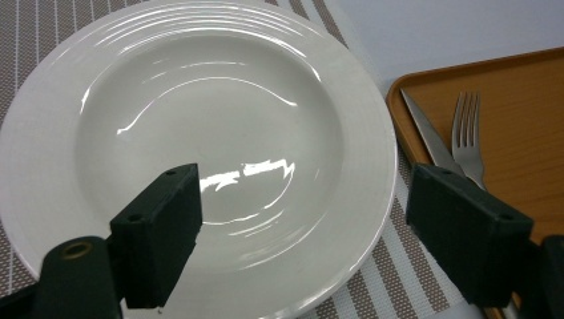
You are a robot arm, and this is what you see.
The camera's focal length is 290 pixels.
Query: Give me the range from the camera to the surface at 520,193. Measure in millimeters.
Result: 210 mm
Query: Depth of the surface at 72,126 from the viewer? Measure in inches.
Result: 6.3 in
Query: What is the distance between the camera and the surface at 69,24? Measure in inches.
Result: 8.7 in
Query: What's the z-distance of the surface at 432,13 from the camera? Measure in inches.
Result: 11.5 in
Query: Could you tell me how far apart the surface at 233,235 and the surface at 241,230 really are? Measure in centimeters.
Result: 0.5 cm
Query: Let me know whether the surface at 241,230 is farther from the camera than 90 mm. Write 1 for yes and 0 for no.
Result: 1
